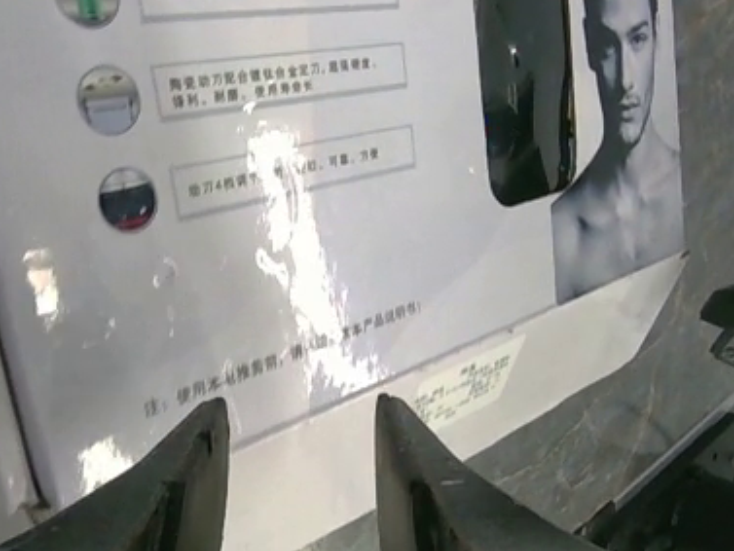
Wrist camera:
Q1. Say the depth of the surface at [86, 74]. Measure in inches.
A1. Close to 5.8 in.

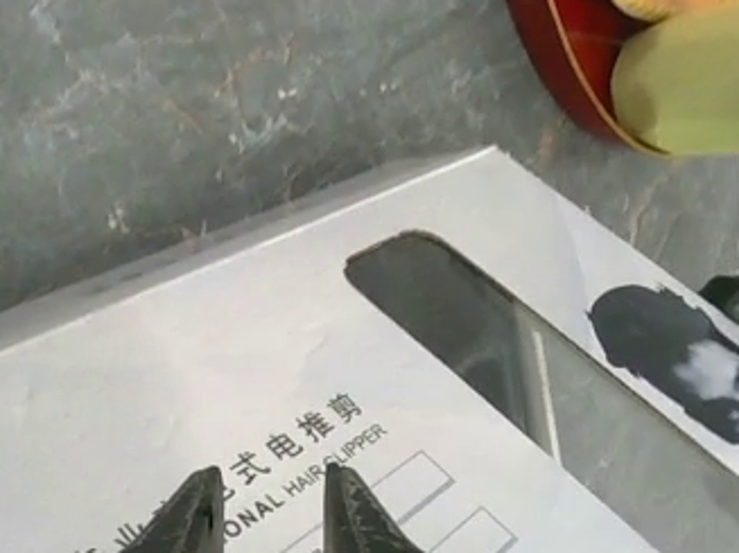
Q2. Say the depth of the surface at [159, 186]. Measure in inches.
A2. Close to 12.0 in.

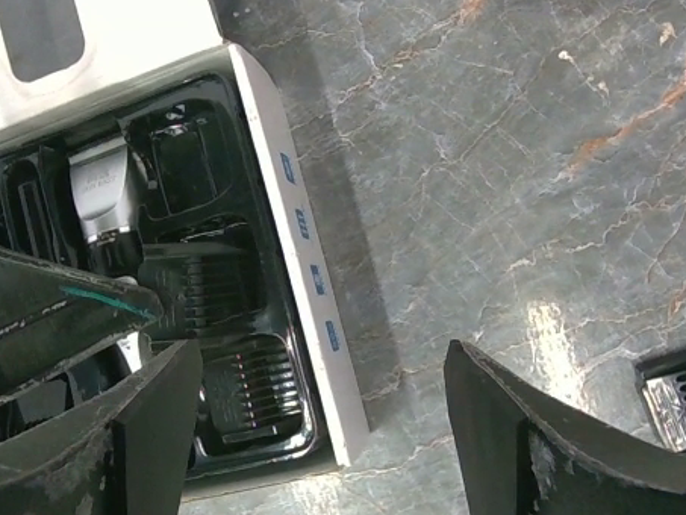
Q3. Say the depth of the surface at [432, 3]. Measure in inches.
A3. Close to 12.7 in.

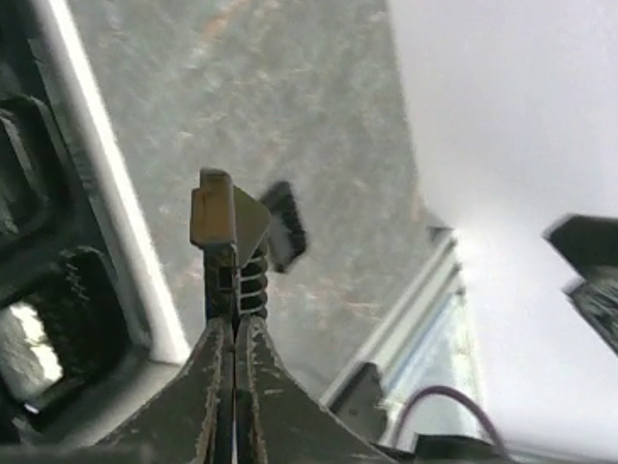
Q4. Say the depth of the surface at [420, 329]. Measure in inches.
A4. Close to 25.1 in.

